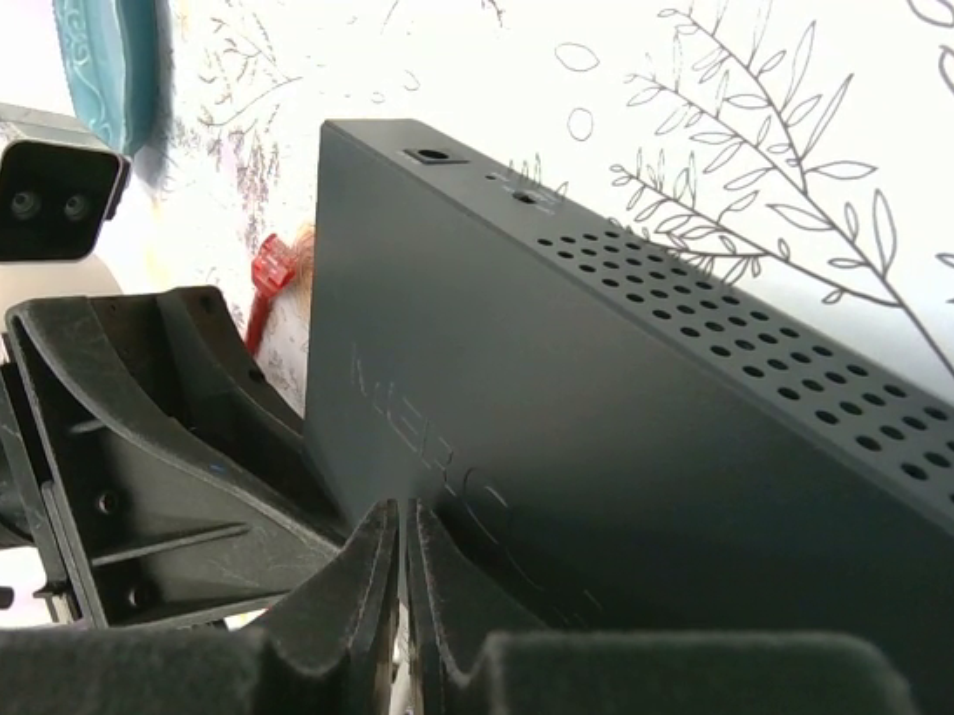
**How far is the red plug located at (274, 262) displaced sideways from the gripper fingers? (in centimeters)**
left: 4.4

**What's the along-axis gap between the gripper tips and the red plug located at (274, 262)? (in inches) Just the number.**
4.2

